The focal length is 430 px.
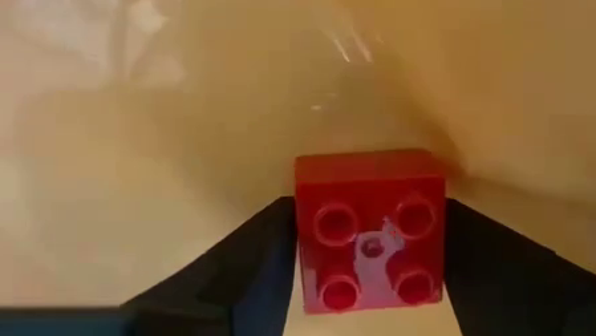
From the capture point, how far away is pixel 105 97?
0.108 m

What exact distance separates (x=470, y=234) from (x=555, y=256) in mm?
20

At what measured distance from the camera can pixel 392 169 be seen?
94mm

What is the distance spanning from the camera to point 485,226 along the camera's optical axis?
3.27 inches

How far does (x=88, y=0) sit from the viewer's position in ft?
0.326

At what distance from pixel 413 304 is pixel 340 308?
16 mm

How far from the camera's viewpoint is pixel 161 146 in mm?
114

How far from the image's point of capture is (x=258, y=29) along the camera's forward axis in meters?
0.097

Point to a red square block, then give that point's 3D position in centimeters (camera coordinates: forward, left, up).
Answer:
[371, 231], at (9.2, -1.6, -1.3)

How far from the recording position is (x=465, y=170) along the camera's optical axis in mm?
111

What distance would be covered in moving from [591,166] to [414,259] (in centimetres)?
5.4

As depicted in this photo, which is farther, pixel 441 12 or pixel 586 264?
pixel 586 264

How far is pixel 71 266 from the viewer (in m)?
0.125

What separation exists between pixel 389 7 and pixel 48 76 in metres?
0.083

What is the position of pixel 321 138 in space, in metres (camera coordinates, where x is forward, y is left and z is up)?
(0.107, -0.006, 0.007)

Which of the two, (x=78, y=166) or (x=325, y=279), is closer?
(x=325, y=279)

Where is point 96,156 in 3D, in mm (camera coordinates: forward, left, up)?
(114, 52, 3)
